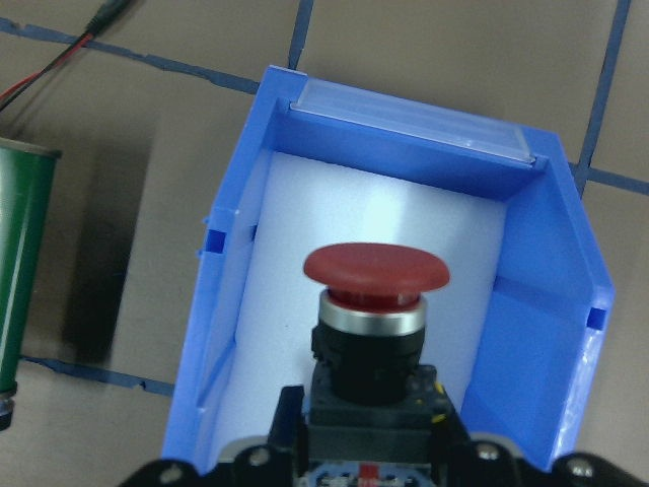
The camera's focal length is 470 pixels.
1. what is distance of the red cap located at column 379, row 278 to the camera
5.1in from the camera.
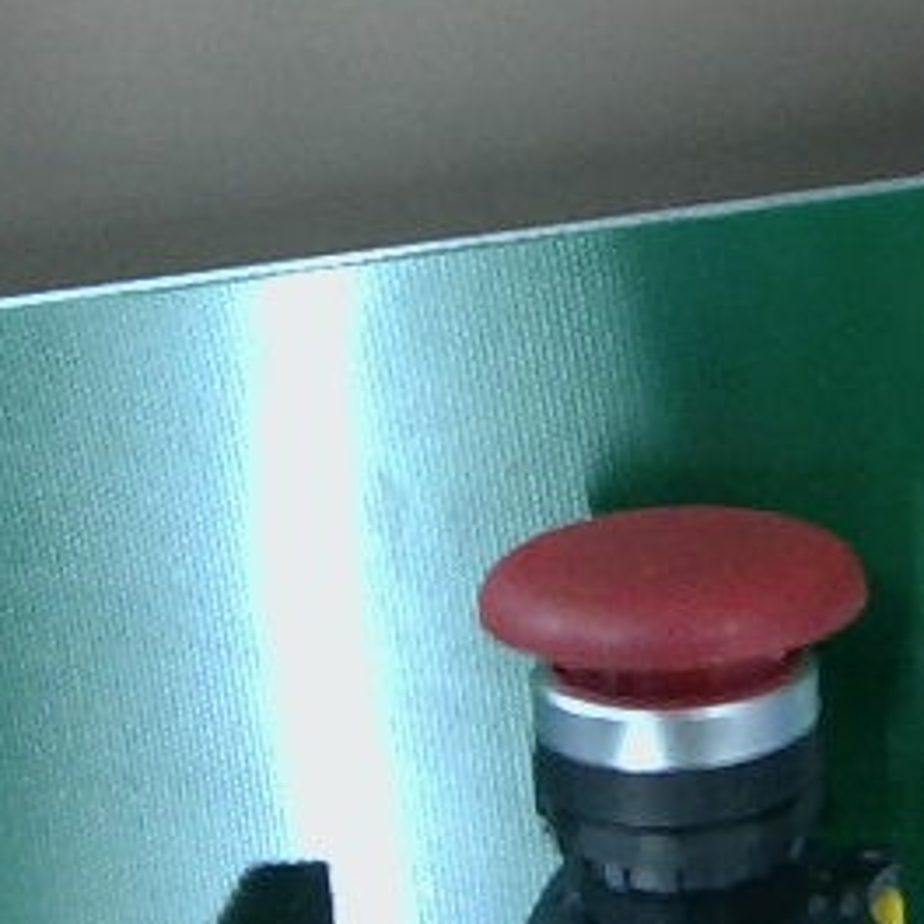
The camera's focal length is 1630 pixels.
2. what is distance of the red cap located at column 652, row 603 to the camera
6.4in from the camera.
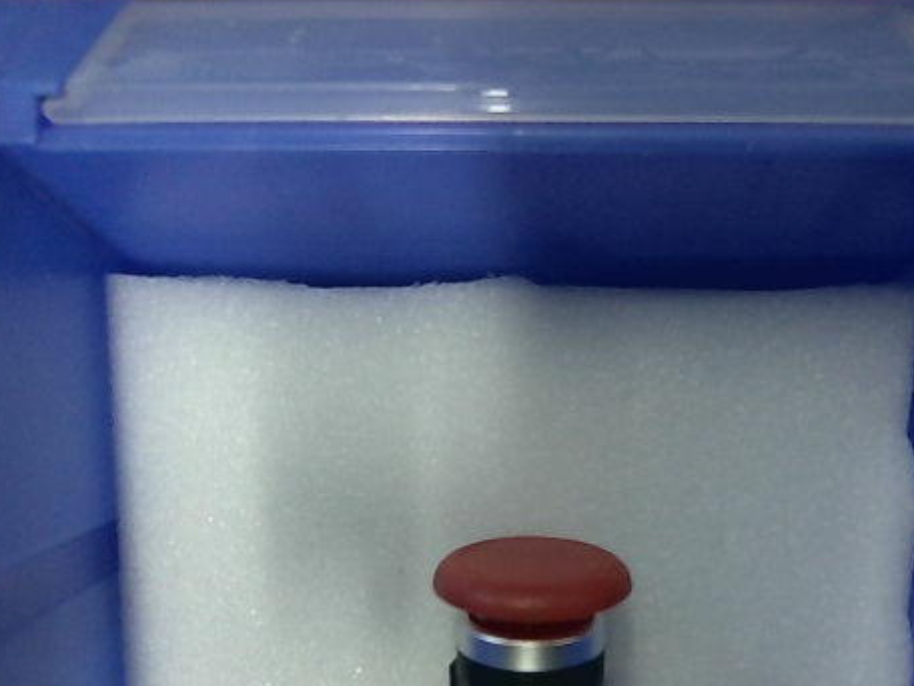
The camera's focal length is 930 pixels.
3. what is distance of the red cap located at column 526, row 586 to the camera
6.6in from the camera.
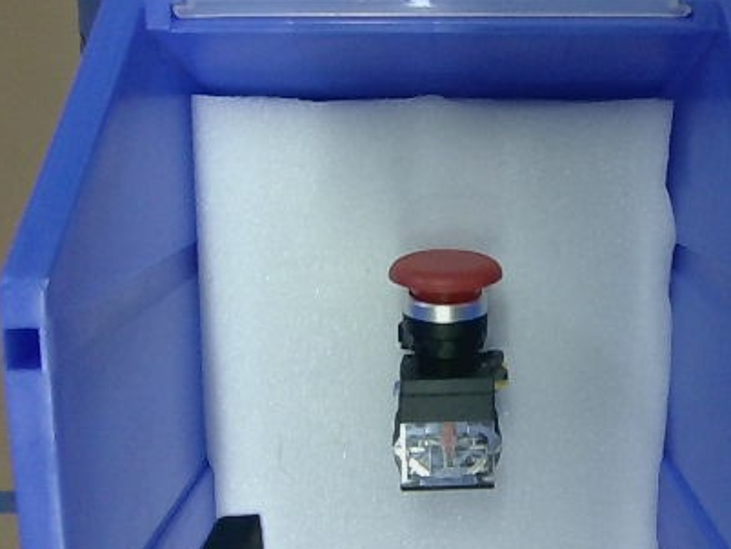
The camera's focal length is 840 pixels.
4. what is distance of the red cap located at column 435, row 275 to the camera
10.7in from the camera.
